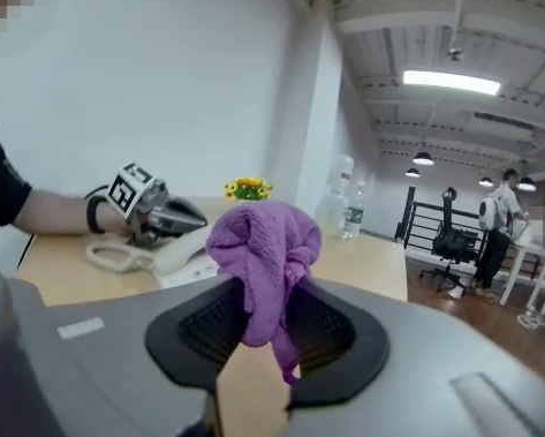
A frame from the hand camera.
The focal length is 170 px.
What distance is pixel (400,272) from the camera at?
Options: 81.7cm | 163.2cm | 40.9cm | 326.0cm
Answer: 40.9cm
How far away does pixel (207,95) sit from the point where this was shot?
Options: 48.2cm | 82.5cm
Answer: 82.5cm
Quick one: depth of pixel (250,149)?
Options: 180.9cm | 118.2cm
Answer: 118.2cm
